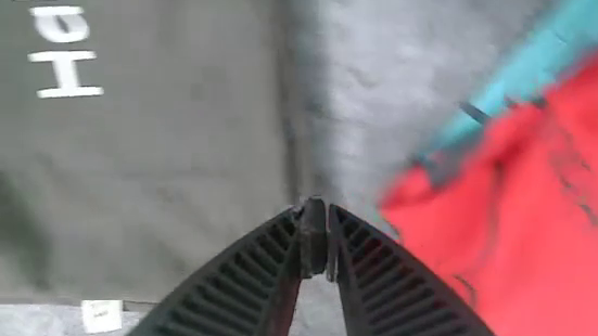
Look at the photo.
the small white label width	2.2 centimeters
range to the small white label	25.4 centimeters
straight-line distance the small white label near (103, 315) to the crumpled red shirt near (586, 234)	23.3 centimeters
